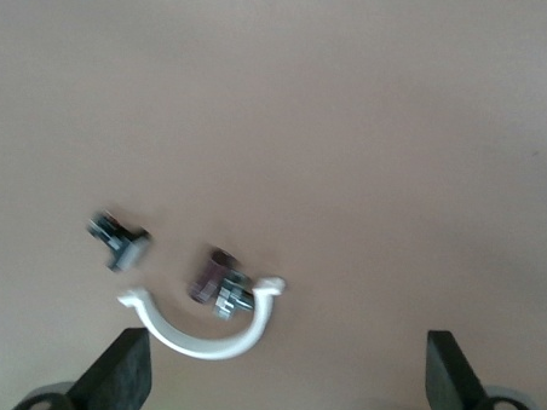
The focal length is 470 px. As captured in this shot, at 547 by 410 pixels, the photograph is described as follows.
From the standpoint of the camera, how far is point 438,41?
423 mm

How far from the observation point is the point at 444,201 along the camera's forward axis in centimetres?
47.9

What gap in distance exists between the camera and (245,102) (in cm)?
48.9

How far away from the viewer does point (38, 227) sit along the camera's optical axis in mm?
604

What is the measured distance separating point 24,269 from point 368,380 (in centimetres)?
45.7

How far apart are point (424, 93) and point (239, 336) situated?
1.192 feet

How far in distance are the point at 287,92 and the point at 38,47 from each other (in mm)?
276

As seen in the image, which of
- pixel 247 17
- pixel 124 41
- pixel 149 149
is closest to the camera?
pixel 247 17

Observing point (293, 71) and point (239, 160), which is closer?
point (293, 71)

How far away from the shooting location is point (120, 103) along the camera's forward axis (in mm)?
520

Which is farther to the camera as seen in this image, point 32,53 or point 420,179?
point 32,53

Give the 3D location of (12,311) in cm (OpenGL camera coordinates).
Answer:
(-34.5, -14.1, -66.3)

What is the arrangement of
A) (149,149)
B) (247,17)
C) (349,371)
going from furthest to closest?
(349,371) → (149,149) → (247,17)

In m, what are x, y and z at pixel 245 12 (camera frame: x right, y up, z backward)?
(-0.028, 0.189, -0.455)

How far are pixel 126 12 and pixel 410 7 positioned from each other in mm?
285

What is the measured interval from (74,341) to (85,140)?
11.16 inches

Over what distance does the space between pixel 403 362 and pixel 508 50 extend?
1.216ft

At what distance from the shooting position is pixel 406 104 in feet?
1.482

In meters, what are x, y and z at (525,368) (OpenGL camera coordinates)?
(0.293, -0.191, -0.528)

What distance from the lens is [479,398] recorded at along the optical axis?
0.373ft

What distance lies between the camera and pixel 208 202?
1.772ft

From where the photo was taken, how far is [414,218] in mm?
493

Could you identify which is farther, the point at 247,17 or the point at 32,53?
the point at 32,53
